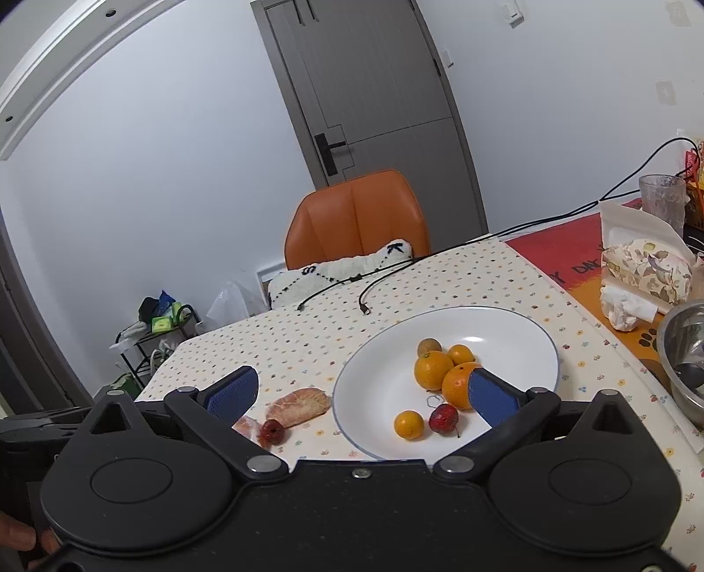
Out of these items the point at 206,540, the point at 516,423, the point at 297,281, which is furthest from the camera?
the point at 297,281

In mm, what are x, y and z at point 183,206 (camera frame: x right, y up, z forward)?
(-1058, 498, 1697)

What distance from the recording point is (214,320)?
1689 millimetres

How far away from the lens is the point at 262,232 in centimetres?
180.5

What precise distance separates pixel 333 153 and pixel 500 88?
0.935m

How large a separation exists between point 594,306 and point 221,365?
1.829ft

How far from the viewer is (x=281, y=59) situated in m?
1.428

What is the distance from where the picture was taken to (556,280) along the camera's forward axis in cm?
41.2

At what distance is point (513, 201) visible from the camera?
139.9cm

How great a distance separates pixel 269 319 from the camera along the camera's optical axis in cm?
62.3

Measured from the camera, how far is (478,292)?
1.490ft

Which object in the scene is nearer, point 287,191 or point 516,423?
point 516,423

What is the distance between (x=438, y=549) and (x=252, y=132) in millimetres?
1898

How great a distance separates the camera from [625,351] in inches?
9.46

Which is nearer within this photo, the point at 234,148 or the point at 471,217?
the point at 234,148

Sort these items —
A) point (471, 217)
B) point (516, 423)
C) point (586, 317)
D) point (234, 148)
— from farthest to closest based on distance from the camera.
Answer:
point (471, 217) > point (234, 148) > point (586, 317) > point (516, 423)

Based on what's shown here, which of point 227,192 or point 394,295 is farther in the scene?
point 227,192

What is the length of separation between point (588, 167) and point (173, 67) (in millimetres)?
2117

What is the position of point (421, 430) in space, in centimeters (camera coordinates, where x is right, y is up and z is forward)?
(5.0, -11.7, 25.5)

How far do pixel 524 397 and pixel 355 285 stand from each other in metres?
0.545

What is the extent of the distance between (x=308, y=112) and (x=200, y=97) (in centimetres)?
65.3

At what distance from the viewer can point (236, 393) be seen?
0.360 feet

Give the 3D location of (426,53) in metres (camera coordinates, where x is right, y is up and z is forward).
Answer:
(0.361, 1.332, 1.465)
